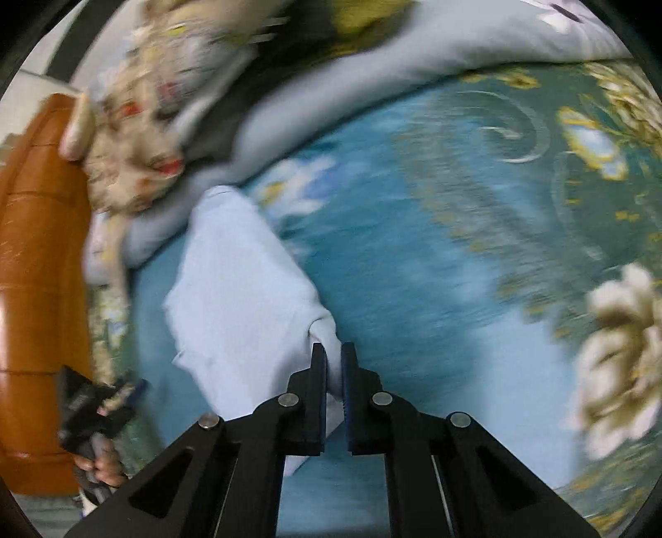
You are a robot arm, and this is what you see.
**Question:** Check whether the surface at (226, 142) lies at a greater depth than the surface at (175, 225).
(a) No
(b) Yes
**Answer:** a

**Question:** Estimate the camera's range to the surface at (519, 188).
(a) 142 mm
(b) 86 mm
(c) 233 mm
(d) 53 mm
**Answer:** a

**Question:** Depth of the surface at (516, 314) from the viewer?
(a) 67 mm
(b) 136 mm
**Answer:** b

